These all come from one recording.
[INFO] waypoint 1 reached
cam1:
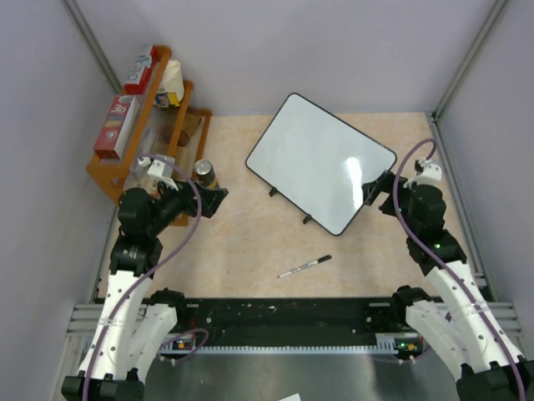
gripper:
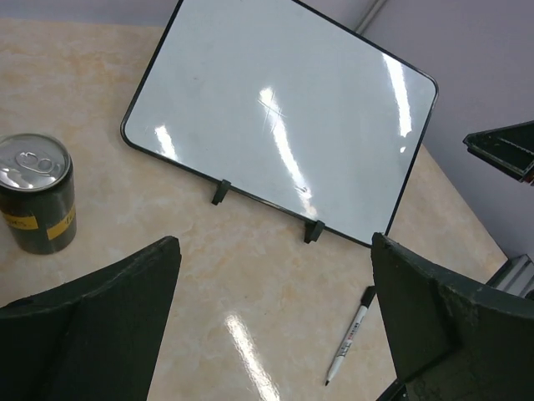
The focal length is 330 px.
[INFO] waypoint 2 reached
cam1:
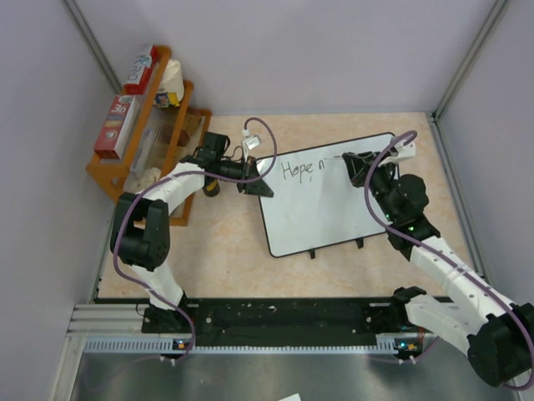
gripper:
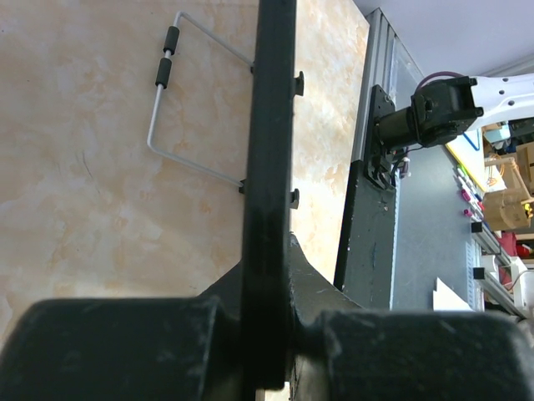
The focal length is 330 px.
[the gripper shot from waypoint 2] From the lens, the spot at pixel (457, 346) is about 3.1 cm away.
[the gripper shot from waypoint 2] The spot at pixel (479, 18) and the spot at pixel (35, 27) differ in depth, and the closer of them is the spot at pixel (35, 27).
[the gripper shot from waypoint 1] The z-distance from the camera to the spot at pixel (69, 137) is 42.0 cm.
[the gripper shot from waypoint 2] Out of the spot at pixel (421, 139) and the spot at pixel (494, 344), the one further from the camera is the spot at pixel (421, 139).
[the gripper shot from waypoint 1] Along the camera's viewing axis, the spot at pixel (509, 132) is 38.4 cm out.
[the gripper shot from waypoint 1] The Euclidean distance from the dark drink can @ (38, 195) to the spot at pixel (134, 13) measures 46.6 cm.
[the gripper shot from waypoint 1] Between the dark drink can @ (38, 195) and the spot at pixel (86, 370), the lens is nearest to the spot at pixel (86, 370).
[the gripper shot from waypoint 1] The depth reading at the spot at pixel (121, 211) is 40.3 cm.
